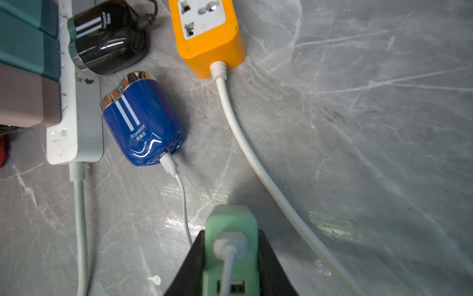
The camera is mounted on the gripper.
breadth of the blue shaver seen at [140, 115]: 5 cm
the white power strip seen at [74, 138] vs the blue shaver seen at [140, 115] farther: the white power strip
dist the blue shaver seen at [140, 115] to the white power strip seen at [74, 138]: 8 cm
